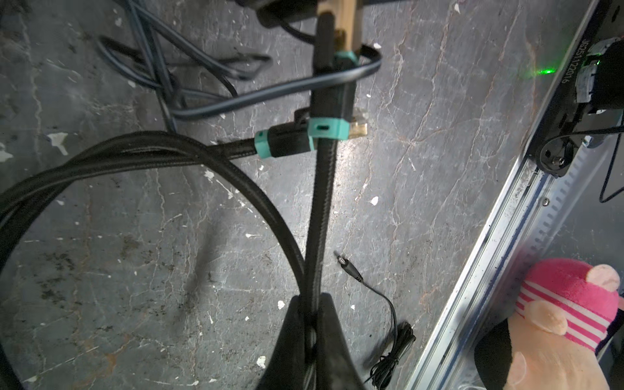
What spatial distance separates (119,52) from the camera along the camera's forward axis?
113mm

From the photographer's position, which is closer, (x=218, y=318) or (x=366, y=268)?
(x=218, y=318)

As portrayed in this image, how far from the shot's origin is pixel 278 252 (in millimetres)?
168

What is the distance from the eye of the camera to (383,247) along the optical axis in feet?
0.67

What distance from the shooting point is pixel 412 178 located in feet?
0.65

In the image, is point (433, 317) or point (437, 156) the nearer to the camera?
point (437, 156)

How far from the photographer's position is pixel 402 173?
0.630ft

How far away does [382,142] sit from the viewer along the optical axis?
17.8 centimetres

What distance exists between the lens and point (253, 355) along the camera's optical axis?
182mm

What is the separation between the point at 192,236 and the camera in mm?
145

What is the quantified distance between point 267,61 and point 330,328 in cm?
13.8

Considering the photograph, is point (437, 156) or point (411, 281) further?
point (411, 281)

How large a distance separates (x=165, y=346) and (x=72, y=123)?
0.478ft

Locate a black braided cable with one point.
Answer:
(318, 209)

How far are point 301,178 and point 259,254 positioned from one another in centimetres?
6.2

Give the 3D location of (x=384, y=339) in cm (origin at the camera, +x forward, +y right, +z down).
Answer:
(23.3, 7.9, 15.5)

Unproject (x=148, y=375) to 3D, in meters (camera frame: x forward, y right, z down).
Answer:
(0.156, -0.116, 0.128)

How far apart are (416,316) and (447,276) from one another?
0.05 metres
